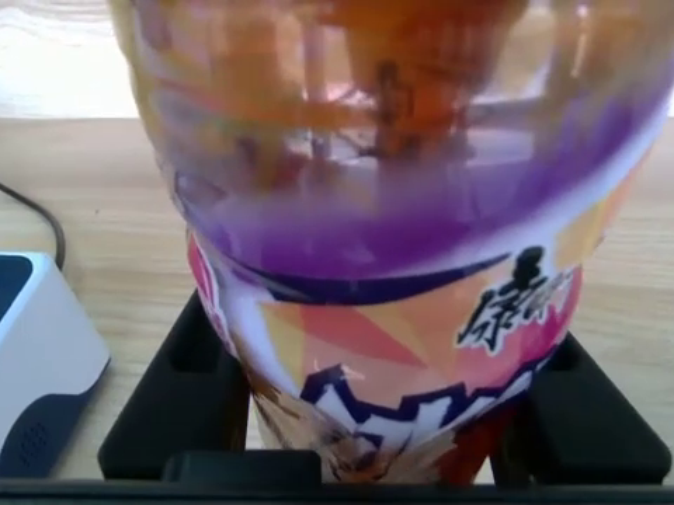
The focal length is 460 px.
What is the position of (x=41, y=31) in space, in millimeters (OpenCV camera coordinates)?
(-240, -180, 363)

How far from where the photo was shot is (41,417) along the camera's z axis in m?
0.164

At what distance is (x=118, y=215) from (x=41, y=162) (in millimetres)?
117

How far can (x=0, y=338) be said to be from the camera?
14.7cm

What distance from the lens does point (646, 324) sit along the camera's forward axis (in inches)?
8.88

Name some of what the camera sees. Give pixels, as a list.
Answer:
- bottle (396, 211)

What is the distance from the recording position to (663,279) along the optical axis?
24.7 centimetres

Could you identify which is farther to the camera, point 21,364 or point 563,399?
point 21,364

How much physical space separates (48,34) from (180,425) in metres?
0.416

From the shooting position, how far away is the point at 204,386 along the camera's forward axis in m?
0.076

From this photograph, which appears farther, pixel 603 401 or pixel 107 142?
pixel 107 142

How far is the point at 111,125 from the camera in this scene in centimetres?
40.7

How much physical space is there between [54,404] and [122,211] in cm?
17.7

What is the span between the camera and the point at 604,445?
69 millimetres

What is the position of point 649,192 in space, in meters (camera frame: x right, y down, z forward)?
(0.205, -0.039, 0.303)

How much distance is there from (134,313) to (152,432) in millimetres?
193

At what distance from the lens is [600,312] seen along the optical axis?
23.1cm

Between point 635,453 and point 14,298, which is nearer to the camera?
point 635,453
